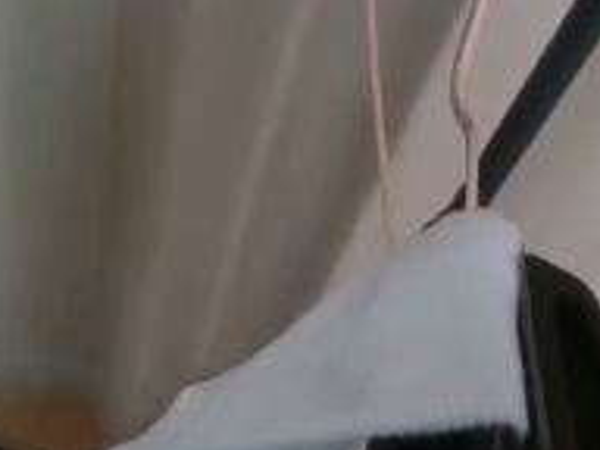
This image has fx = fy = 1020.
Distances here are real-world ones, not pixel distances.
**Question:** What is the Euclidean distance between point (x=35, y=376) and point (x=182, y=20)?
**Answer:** 72.1 centimetres

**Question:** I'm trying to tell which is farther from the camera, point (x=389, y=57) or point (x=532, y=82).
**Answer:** Point (x=389, y=57)

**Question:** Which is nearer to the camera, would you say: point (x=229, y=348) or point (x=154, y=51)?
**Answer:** Point (x=154, y=51)

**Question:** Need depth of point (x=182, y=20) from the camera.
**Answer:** 77.3 centimetres

